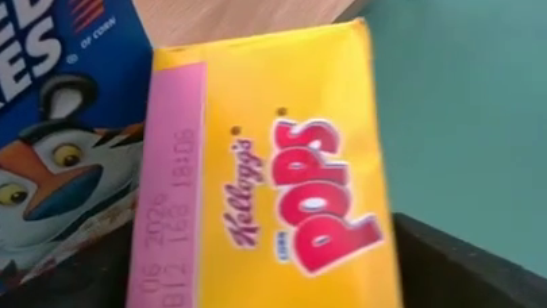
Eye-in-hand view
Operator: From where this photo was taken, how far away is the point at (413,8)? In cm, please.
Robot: It's 24.5 centimeters away.
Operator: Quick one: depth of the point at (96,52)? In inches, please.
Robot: Looks like 3.2 inches.
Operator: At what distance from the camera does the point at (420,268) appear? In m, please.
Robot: 0.092 meters or so.
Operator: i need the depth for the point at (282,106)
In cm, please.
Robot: That's 7.5 centimeters.
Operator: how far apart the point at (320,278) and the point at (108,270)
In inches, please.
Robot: approx 1.4 inches
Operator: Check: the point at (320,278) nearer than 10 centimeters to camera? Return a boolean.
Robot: True
